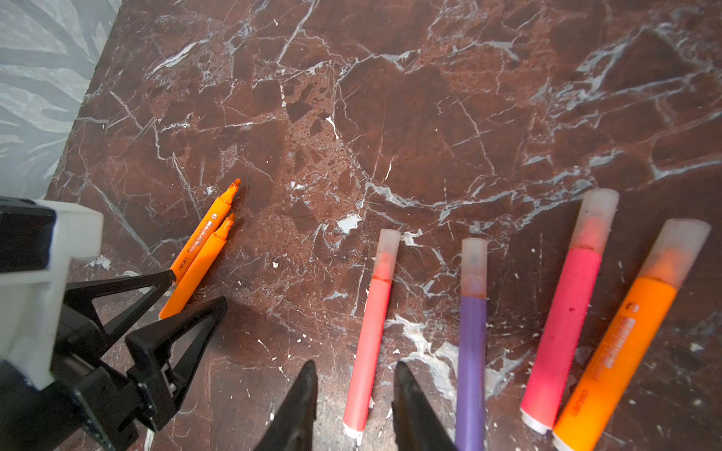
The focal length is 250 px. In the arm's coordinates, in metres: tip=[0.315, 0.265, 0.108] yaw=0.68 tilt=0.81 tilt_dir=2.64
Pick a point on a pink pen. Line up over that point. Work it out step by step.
Pink pen: pixel (566, 324)
Where the gripper would land: (399, 338)
Gap right in the picture ≈ 0.095 m
Gap up in the picture ≈ 0.013 m
Picture right, in the arm's axes = (cos(yaw), sin(yaw)) = (cos(0.68), sin(0.68)) = (0.778, 0.629)
Picture up, in the arm's axes = (-sin(yaw), cos(yaw)) = (-0.629, 0.778)
Move = gap right * picture right + gap up * picture up = 0.095 * (0.778, 0.629) + 0.013 * (-0.629, 0.778) = (0.066, 0.070) m
New position = tip + move = (0.315, 0.265) + (0.066, 0.070) = (0.381, 0.335) m
Length of the move = sqrt(0.066^2 + 0.070^2) = 0.096 m
Lined up before the move (within 0.02 m)? 0.096 >= 0.02, so no
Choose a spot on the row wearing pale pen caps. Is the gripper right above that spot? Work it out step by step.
Row wearing pale pen caps: pixel (386, 246)
Where the gripper would land: (399, 338)
Gap right in the picture ≈ -0.004 m
Gap up in the picture ≈ 0.060 m
Picture right, in the arm's axes = (cos(yaw), sin(yaw)) = (cos(0.68), sin(0.68)) = (0.778, 0.629)
Picture up, in the arm's axes = (-sin(yaw), cos(yaw)) = (-0.629, 0.778)
Move = gap right * picture right + gap up * picture up = -0.004 * (0.778, 0.629) + 0.060 * (-0.629, 0.778) = (-0.041, 0.044) m
New position = tip + move = (0.315, 0.265) + (-0.041, 0.044) = (0.274, 0.309) m
Length of the move = sqrt((-0.041)^2 + 0.044^2) = 0.060 m
Lined up (within 0.02 m)? 0.060 >= 0.02, so no
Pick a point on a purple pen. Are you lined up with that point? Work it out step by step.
Purple pen: pixel (472, 351)
Where the gripper would land: (399, 338)
Gap right in the picture ≈ 0.046 m
Gap up in the picture ≈ -0.004 m
Picture right, in the arm's axes = (cos(yaw), sin(yaw)) = (cos(0.68), sin(0.68)) = (0.778, 0.629)
Picture up, in the arm's axes = (-sin(yaw), cos(yaw)) = (-0.629, 0.778)
Move = gap right * picture right + gap up * picture up = 0.046 * (0.778, 0.629) + (-0.004) * (-0.629, 0.778) = (0.038, 0.026) m
New position = tip + move = (0.315, 0.265) + (0.038, 0.026) = (0.353, 0.291) m
Length of the move = sqrt(0.038^2 + 0.026^2) = 0.046 m
Lined up (within 0.02 m)? 0.046 >= 0.02, so no
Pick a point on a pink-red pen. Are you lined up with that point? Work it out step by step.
Pink-red pen: pixel (369, 332)
Where the gripper would land: (399, 338)
Gap right in the picture ≈ -0.019 m
Gap up in the picture ≈ 0.005 m
Picture right, in the arm's axes = (cos(yaw), sin(yaw)) = (cos(0.68), sin(0.68)) = (0.778, 0.629)
Picture up, in the arm's axes = (-sin(yaw), cos(yaw)) = (-0.629, 0.778)
Move = gap right * picture right + gap up * picture up = -0.019 * (0.778, 0.629) + 0.005 * (-0.629, 0.778) = (-0.018, -0.008) m
New position = tip + move = (0.315, 0.265) + (-0.018, -0.008) = (0.297, 0.257) m
Length of the move = sqrt((-0.018)^2 + (-0.008)^2) = 0.01970 m
Lined up (within 0.02 m)? 0.01970 < 0.02, so yes
